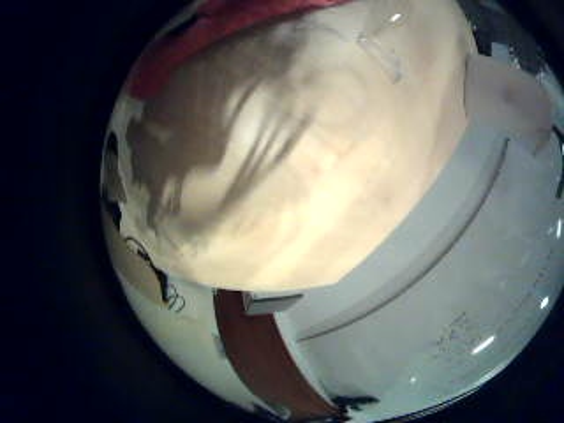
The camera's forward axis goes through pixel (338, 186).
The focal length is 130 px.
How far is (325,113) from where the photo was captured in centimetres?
8.6

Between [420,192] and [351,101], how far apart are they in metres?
0.246

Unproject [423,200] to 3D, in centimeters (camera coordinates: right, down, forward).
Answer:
(45.0, 7.3, 62.2)

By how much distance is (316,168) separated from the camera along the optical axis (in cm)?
10.6

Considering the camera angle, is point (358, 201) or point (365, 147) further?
point (358, 201)

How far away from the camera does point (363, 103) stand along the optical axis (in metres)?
0.094

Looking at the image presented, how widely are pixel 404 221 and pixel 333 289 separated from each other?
636 millimetres

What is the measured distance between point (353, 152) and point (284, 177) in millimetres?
62

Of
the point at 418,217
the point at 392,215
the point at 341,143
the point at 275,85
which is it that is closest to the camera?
the point at 275,85

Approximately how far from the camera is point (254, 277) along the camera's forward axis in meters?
0.145

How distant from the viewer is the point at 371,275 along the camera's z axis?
647 millimetres

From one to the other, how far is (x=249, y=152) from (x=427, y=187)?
0.319 metres

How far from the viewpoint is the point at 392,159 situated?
148 millimetres

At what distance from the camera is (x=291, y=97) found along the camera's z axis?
70mm

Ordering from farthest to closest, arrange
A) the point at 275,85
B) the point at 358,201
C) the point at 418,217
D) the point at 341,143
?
the point at 418,217
the point at 358,201
the point at 341,143
the point at 275,85

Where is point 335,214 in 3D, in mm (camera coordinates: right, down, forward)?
(-3, 32, 150)

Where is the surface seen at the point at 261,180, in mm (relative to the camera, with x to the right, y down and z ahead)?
(-57, -4, 89)

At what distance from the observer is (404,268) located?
56.2cm

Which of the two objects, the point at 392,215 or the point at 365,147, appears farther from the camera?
the point at 392,215

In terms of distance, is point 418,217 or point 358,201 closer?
point 358,201

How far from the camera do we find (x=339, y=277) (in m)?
0.303

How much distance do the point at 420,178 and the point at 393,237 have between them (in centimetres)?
54.4

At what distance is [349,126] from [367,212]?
123mm
